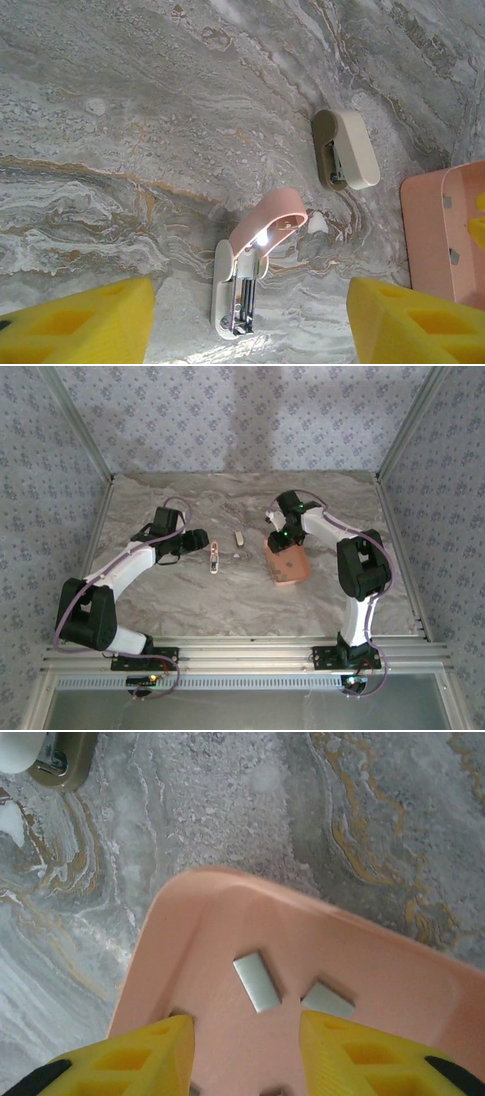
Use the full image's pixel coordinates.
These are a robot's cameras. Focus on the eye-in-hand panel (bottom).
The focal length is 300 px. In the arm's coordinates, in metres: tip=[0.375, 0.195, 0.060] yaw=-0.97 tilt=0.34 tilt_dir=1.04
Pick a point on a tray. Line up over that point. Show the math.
Tray: pixel (227, 914)
Going straight down, the gripper lands at: (260, 980)
Offset right in the picture ≈ -0.013 m
Offset up in the picture ≈ 0.030 m
Picture right, in the arm's axes = (cos(yaw), sin(yaw)) = (cos(-0.97), sin(-0.97)) = (0.565, -0.825)
Picture up, in the arm's axes = (-sin(yaw), cos(yaw)) = (0.825, 0.565)
Move = offset right × picture right + offset up × picture up = -0.013 × (0.565, -0.825) + 0.030 × (0.825, 0.565) = (0.017, 0.028) m
New position = tip + move = (0.375, 0.195) + (0.017, 0.028) = (0.392, 0.223) m
Length of the move = √(0.017² + 0.028²) = 0.033 m
Lined up to begin with (within 0.02 m)? 0.033 ≥ 0.02, so no
